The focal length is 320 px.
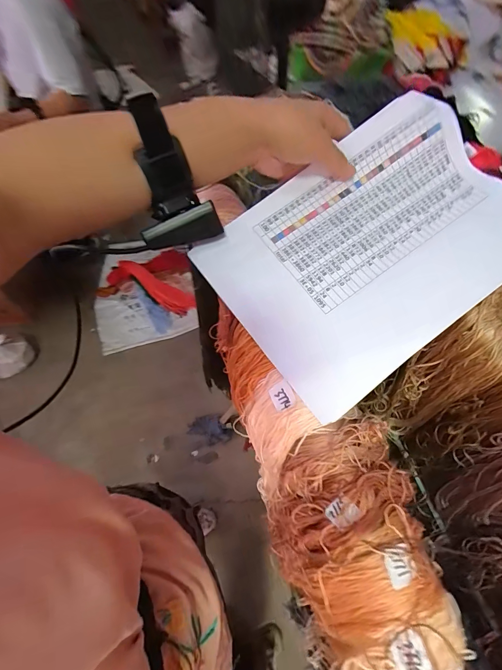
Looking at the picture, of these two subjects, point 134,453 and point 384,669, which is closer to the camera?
point 384,669

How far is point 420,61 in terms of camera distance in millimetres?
1277

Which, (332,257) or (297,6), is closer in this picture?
(332,257)

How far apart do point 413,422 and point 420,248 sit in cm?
19.8

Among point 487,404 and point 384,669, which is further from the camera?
point 487,404

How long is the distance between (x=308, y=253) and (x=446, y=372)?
0.574 feet

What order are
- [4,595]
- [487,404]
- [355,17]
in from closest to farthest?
[4,595]
[487,404]
[355,17]

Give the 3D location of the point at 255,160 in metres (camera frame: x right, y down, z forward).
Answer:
(0.006, -0.152, 0.303)

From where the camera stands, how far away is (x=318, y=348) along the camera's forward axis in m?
0.282

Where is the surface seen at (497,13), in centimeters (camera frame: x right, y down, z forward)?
(102.8, -131.4, 138.0)

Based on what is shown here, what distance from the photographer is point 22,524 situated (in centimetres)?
19.3

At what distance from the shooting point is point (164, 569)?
319mm

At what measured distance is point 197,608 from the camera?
31.8 centimetres

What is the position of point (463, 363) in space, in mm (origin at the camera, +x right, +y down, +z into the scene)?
(191, 26, 272)

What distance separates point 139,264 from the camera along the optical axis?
66.06 inches

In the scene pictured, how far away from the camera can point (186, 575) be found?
0.328 meters

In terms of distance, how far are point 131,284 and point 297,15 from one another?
1.166 m

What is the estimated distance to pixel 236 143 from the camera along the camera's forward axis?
284 millimetres

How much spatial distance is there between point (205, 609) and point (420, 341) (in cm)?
34.5

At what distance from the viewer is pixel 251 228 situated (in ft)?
1.078

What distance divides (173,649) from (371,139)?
0.517 meters

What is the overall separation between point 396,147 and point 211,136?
18.4 centimetres

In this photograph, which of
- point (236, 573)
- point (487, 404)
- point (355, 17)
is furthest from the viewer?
point (355, 17)
